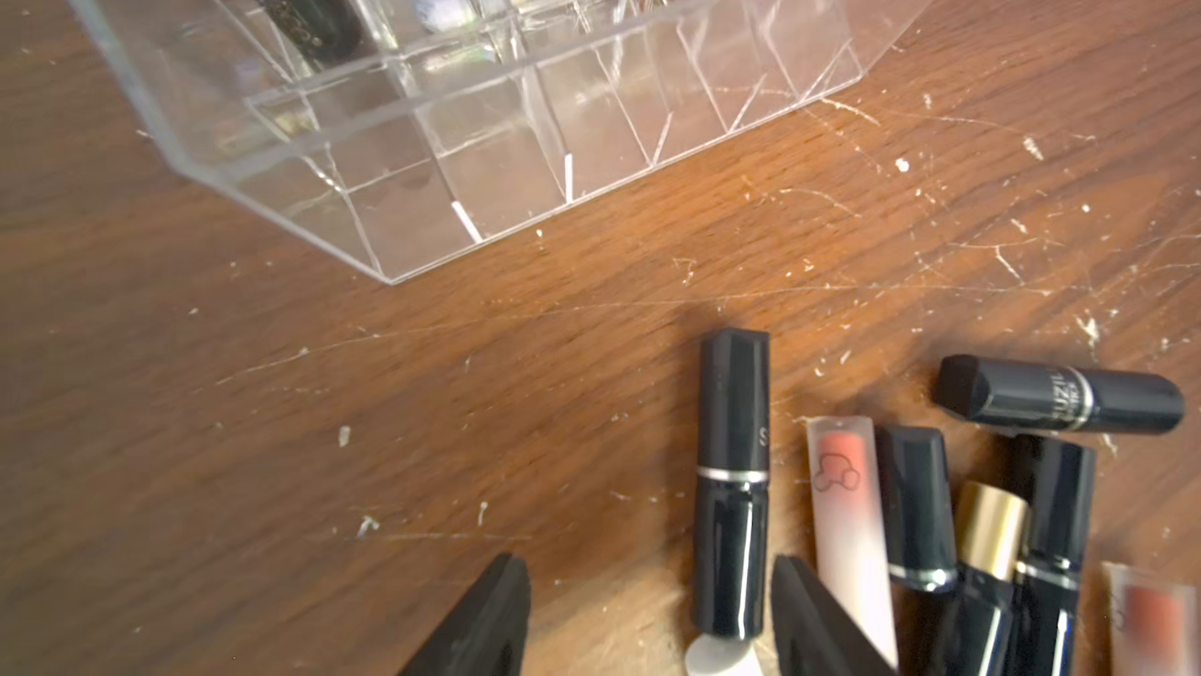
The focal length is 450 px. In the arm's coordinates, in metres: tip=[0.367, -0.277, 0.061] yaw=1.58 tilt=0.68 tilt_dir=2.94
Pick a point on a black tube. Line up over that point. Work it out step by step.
Black tube: at (731, 483)
Going straight down, the gripper lands at: (622, 520)
Offset right in the picture ≈ 0.027 m
Offset up in the picture ≈ 0.012 m
Picture right, in the arm's axes = (cos(yaw), sin(yaw)) = (cos(1.58), sin(1.58)) = (-0.009, 1.000)
Picture up, in the arm's axes = (-sin(yaw), cos(yaw)) = (-1.000, -0.009)
Move = offset right * picture right + offset up * picture up = 0.027 * (-0.009, 1.000) + 0.012 * (-1.000, -0.009) = (-0.012, 0.027) m
Goal = tip + move = (0.367, -0.277) + (-0.012, 0.027) = (0.355, -0.250) m
Length of the move = sqrt((-0.012)^2 + 0.027^2) = 0.030 m
Already lined up (within 0.02 m)? 0.030 >= 0.02, so no
